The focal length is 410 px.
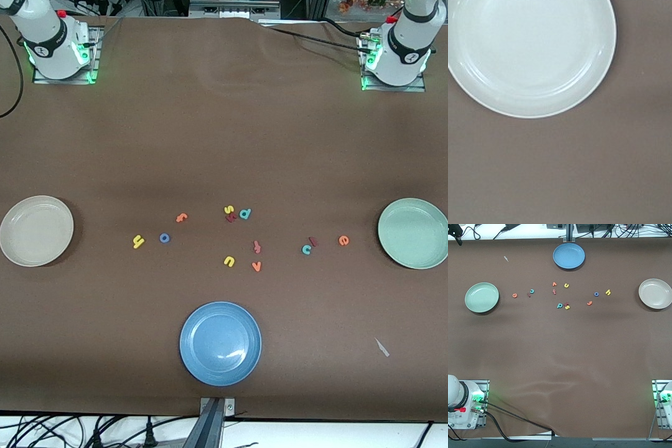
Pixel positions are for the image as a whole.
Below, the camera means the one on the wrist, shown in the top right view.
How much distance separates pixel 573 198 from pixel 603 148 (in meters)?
0.09

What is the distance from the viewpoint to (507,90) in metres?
0.50

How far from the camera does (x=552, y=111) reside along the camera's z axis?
19.60 inches

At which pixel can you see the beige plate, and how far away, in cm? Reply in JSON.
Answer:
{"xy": [528, 31], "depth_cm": 47.8}

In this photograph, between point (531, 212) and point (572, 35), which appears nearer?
point (572, 35)

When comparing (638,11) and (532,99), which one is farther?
(532,99)

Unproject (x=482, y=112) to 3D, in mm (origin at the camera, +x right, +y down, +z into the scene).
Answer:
(-97, 0, 521)

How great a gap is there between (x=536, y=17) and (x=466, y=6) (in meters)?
0.08

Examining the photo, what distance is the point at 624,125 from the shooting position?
52.6cm

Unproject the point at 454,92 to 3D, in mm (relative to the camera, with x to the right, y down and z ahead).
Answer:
(-129, -25, 511)

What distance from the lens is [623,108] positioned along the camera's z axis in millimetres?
518

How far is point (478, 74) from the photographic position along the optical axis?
0.49 metres

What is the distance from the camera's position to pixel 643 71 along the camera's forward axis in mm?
500

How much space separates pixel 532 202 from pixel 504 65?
0.643 feet

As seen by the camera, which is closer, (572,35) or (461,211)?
(572,35)

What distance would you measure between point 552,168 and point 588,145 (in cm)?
5.8

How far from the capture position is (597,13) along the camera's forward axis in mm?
460

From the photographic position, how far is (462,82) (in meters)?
0.48
